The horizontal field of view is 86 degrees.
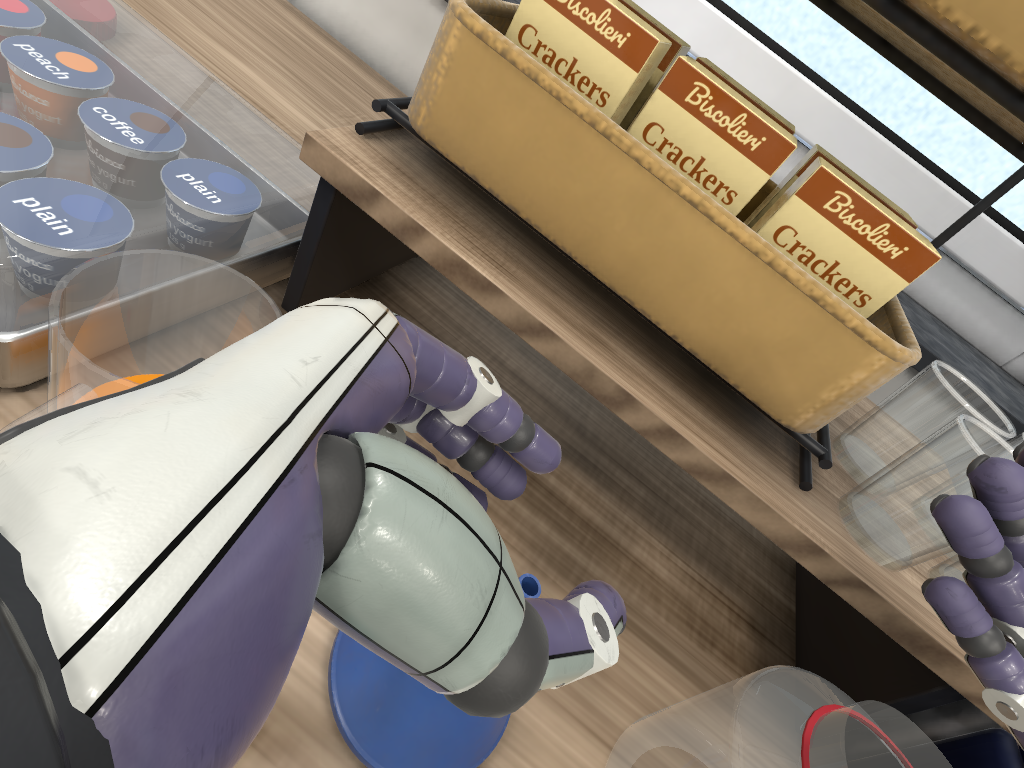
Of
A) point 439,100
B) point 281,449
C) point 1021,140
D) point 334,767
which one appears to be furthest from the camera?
point 1021,140

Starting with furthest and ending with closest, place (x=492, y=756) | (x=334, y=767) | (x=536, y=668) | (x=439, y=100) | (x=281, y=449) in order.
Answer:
1. (x=439, y=100)
2. (x=492, y=756)
3. (x=334, y=767)
4. (x=536, y=668)
5. (x=281, y=449)

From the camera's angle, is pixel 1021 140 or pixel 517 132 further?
pixel 1021 140

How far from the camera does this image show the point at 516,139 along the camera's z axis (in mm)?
329

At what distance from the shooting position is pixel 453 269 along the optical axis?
13.48 inches

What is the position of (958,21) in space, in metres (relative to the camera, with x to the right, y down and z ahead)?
(0.189, -0.153, 0.230)

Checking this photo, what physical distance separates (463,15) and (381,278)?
27.9cm

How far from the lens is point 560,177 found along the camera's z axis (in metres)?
0.328

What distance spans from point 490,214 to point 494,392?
261 millimetres

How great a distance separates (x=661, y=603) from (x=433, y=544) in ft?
1.388

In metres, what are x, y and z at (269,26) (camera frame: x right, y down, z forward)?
(-0.355, -0.523, 0.797)

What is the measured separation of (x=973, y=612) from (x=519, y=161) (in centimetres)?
29.9

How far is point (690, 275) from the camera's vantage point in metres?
0.323

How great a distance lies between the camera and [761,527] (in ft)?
1.103

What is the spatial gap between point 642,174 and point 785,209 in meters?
0.091

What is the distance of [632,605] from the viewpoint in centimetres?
43.5

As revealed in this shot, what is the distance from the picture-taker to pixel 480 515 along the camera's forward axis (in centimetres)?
9.3

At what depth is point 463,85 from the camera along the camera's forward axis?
1.073 ft

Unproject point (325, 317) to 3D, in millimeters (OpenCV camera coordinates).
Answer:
(-37, -13, 108)

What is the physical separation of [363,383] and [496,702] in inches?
2.40

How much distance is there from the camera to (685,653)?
0.430 metres

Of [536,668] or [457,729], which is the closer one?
[536,668]
